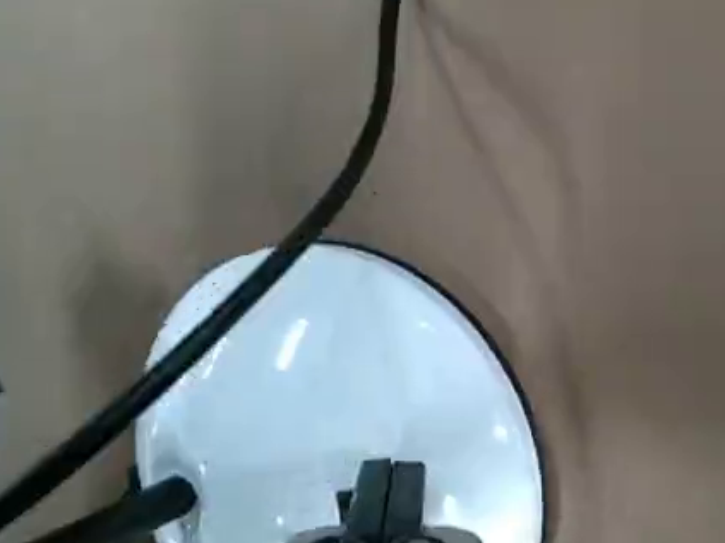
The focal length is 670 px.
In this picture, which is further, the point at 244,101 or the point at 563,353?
the point at 244,101

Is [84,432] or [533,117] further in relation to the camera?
[84,432]

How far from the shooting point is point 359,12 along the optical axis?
19.1cm

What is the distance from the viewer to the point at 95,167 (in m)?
0.250

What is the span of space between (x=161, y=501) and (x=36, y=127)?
0.492 ft

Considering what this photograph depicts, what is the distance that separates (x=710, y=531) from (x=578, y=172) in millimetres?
95

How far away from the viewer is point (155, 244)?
0.239m

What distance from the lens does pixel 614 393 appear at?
0.164 m

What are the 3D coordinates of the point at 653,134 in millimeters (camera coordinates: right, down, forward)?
(71, -33, 154)

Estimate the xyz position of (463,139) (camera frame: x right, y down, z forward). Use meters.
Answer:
(0.028, -0.036, 0.179)

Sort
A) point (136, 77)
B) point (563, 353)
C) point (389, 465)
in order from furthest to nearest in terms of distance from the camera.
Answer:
point (136, 77)
point (563, 353)
point (389, 465)

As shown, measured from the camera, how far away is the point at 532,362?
17.4cm

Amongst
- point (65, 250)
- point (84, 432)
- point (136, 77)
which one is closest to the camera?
point (84, 432)

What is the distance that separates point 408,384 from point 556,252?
54 mm

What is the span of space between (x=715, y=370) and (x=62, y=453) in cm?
17.7

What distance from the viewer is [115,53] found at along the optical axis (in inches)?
9.45

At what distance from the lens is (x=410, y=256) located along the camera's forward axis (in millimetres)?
189

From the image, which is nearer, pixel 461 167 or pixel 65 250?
pixel 461 167

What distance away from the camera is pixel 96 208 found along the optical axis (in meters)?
0.252

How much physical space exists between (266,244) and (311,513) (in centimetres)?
8.3

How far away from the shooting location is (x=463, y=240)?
0.595ft

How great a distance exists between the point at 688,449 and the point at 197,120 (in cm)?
17.7

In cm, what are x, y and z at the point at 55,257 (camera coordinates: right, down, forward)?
(-11.5, -0.5, 26.5)
